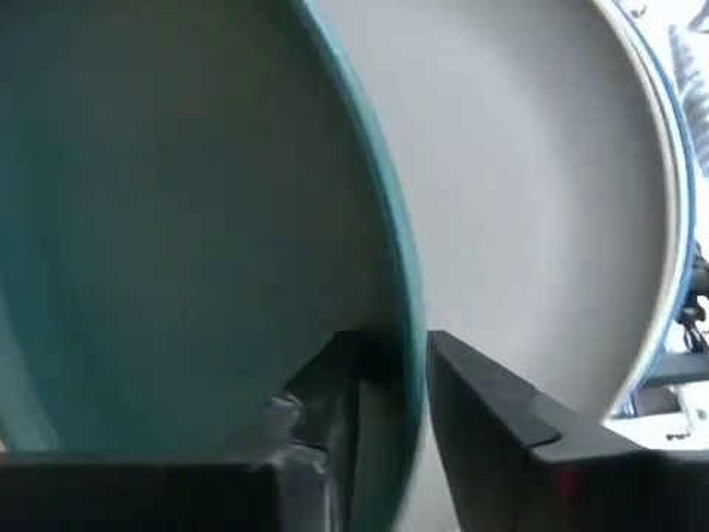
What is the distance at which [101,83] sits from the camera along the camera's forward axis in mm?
143

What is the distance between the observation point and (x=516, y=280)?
0.629 ft

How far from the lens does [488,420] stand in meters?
0.07

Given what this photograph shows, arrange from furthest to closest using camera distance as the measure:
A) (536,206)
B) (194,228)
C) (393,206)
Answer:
(536,206)
(194,228)
(393,206)

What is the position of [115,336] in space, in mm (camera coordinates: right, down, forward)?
(-87, 26, 173)

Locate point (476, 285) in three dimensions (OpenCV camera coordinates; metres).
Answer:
(0.048, 0.008, 0.192)

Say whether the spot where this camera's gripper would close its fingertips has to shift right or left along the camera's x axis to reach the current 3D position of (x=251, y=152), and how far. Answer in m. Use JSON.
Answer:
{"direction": "left", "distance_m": 0.034}

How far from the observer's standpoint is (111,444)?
0.578 feet

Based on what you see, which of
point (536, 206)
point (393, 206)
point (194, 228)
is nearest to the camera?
point (393, 206)

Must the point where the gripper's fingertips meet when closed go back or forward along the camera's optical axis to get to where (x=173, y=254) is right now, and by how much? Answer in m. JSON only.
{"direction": "forward", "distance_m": 0.043}

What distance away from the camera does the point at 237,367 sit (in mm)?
147

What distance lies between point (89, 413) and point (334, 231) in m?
0.13

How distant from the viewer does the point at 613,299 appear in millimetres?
188

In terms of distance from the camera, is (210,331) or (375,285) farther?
(210,331)

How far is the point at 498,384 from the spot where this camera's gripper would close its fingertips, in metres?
0.04

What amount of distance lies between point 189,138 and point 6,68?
0.07 m

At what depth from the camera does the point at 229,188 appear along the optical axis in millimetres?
130

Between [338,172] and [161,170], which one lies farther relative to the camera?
[161,170]

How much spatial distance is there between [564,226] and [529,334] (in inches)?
1.77

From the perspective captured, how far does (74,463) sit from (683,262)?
0.676ft

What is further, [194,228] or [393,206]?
[194,228]

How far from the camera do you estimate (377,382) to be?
10.0cm

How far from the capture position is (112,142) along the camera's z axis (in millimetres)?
151

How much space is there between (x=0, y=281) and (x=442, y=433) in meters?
0.18

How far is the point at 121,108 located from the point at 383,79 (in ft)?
0.30

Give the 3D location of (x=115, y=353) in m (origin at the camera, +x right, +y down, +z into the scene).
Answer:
(-0.088, 0.032, 0.174)

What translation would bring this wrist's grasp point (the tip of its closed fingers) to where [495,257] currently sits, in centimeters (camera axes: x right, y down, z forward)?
(4.7, -2.3, 8.1)
